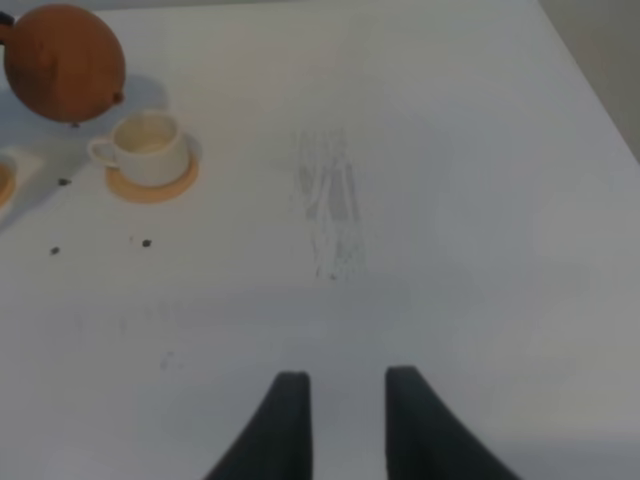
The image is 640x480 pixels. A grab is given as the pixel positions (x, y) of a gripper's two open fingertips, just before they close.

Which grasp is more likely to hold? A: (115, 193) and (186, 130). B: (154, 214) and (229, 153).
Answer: A

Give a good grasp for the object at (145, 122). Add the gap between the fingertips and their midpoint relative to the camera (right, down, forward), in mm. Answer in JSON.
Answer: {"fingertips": [[84, 175], [198, 146]], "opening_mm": 90, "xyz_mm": [-140, -66, 482]}

